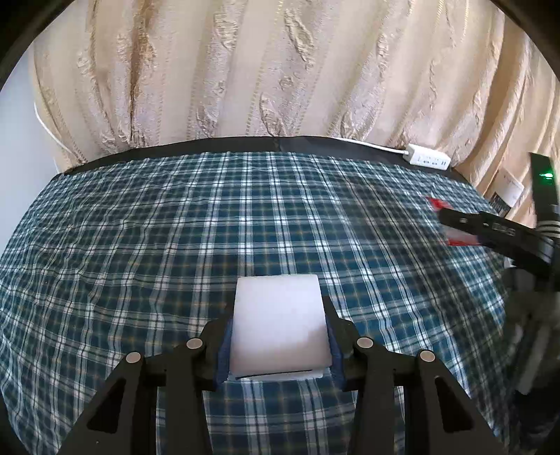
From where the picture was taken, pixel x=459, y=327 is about 15.9 centimetres away.
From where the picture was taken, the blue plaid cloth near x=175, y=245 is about 20.0 centimetres away.
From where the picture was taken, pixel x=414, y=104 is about 34.6 centimetres away.
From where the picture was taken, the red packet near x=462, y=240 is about 17.1 centimetres away.
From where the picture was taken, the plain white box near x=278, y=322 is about 9.7 centimetres away.
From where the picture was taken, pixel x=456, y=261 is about 22.4 centimetres away.
